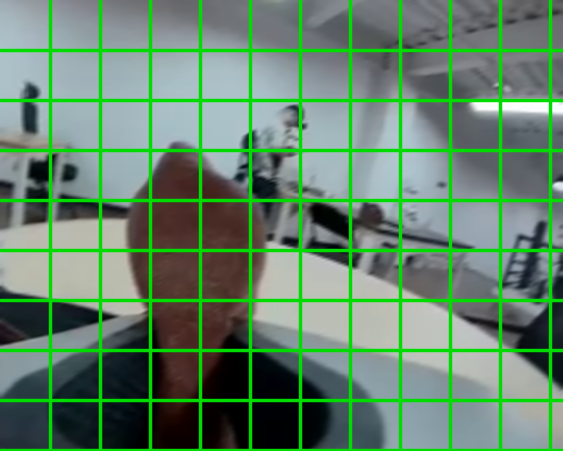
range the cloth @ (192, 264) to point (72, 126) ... 3.32 m.
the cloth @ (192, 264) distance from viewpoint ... 0.09 m.
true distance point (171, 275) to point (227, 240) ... 0.02 m.
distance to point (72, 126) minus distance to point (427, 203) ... -2.44 m.
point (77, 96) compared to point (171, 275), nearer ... Point (171, 275).
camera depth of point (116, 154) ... 2.68 m.
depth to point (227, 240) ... 0.09 m.
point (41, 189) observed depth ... 2.18 m.
